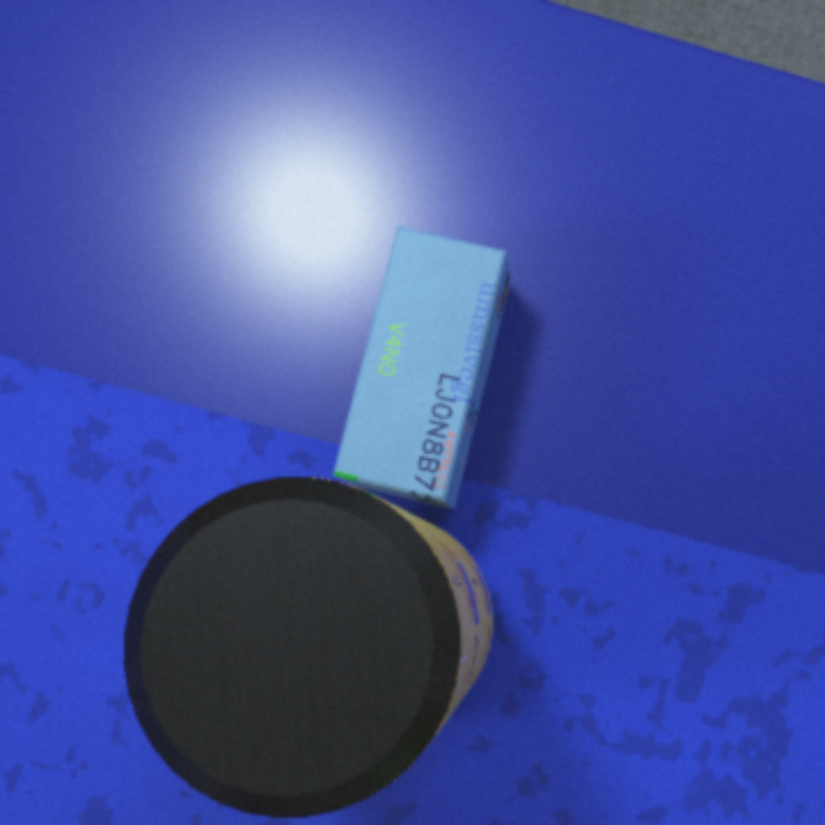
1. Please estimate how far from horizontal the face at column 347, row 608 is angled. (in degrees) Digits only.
0
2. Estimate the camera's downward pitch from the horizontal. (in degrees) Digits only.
81
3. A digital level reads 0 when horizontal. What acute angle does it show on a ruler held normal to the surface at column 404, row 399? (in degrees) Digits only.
90
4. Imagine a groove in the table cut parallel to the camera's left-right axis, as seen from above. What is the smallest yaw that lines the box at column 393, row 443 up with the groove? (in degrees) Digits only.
76
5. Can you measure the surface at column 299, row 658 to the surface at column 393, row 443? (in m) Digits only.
0.11
